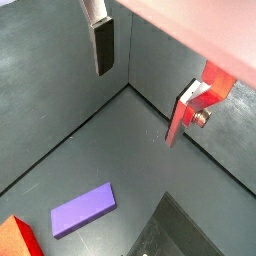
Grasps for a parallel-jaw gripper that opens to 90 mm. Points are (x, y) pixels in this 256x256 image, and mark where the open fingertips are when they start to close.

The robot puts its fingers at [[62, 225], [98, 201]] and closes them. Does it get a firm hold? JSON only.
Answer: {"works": false, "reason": "too_narrow"}

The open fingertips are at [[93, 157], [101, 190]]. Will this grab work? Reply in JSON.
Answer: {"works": false, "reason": "finger_hits_object"}

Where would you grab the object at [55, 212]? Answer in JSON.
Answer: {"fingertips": [[82, 191], [90, 232]]}

